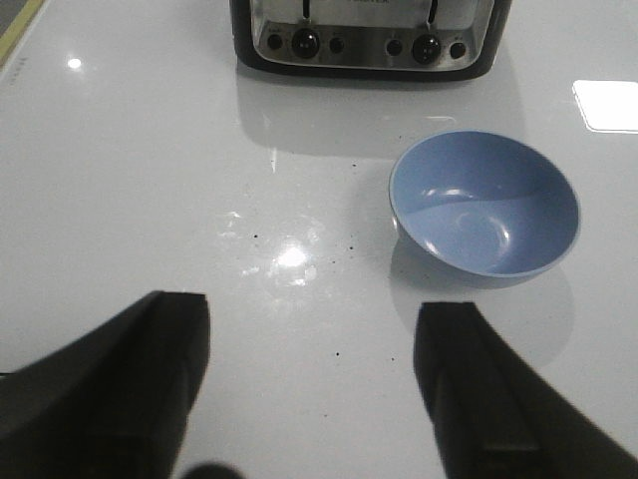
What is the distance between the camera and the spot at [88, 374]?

7.9 centimetres.

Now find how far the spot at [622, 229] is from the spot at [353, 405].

26.4 centimetres.

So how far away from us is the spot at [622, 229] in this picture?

40.0 centimetres.

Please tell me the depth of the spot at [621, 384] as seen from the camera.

32.5 centimetres.

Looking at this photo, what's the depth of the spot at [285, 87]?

49.9 centimetres.

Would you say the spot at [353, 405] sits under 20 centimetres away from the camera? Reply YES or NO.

NO.

